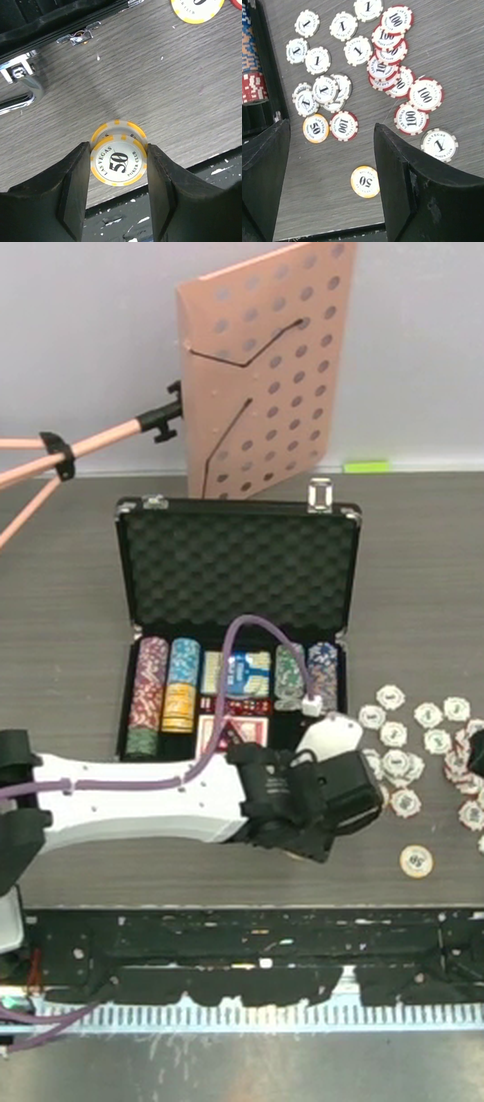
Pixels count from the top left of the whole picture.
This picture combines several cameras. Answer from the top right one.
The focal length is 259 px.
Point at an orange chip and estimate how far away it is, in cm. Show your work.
Pixel: (365, 182)
Endpoints: (365, 165), (365, 198)
Size in pixels = 198 − 165 = 33 px
Actual size ≈ 4.2 cm
Depth = focal length × actual size / size in pixels = 259 × 4.2 / 33 = 33.0 cm
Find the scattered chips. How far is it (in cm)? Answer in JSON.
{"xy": [382, 69], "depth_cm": 31.4}
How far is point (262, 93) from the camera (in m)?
0.351
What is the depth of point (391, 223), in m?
0.099
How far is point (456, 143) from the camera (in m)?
0.287
